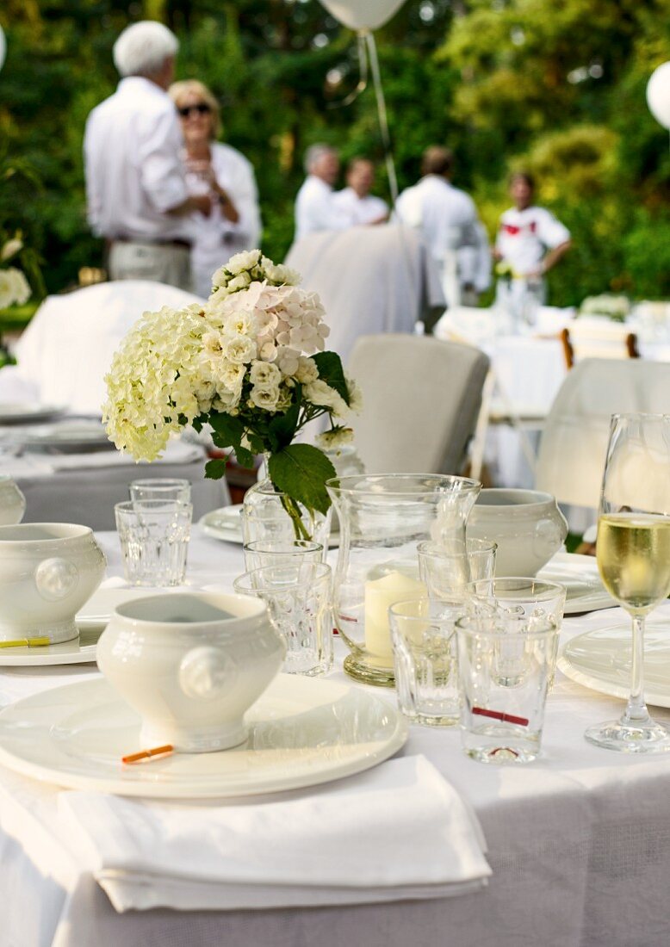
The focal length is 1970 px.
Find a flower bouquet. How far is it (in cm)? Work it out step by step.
Location: (237, 380)
Edges: (126, 338), (350, 432)
Span in pixels = √((350 − 126)² + (432 − 338)²) = 243 px
Real span ≈ 20.6 cm
Depth = focal length × real span ÷ span in pixels = 1970 × 20.6 ÷ 243 = 167.0 cm
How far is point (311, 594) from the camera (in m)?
1.528
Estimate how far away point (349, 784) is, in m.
1.283
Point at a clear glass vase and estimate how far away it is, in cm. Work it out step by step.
Location: (388, 555)
Edges: (347, 672), (418, 473)
Span in pixels = √((418 − 347)² + (672 − 473)²) = 211 px
Real span ≈ 16.5 cm
Depth = focal length × real span ÷ span in pixels = 1970 × 16.5 ÷ 211 = 154.1 cm
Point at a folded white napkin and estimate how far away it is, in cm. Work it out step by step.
Location: (286, 843)
Edges: (77, 854), (480, 835)
Span in pixels = √((480 − 77)² + (854 − 835)²) = 403 px
Real span ≈ 24.9 cm
Depth = focal length × real span ÷ span in pixels = 1970 × 24.9 ÷ 403 = 121.7 cm
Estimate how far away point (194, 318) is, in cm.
166.5
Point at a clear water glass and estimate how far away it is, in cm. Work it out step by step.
Location: (505, 684)
Edges: (499, 764), (509, 615)
Span in pixels = √((509 − 499)² + (764 − 615)²) = 149 px
Real span ≈ 10.2 cm
Depth = focal length × real span ÷ span in pixels = 1970 × 10.2 ÷ 149 = 134.9 cm
